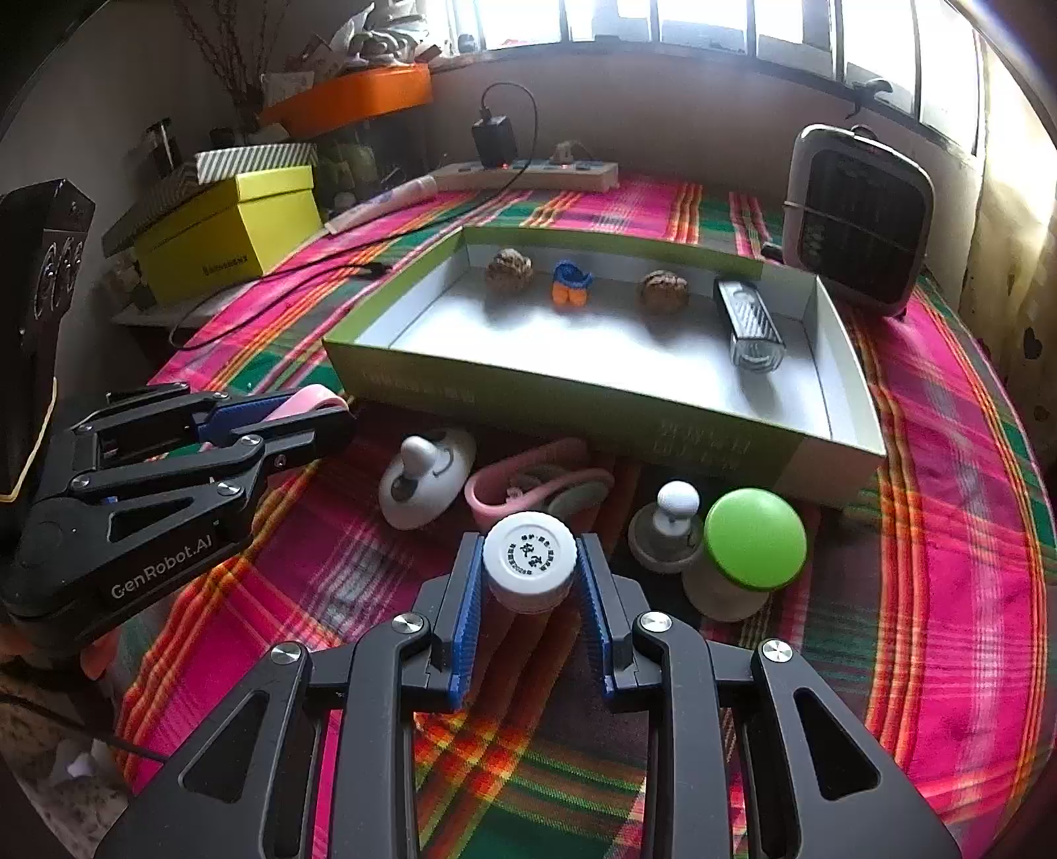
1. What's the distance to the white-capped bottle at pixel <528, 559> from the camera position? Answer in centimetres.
10.9 cm.
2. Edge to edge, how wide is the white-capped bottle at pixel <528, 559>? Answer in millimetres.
26 mm.
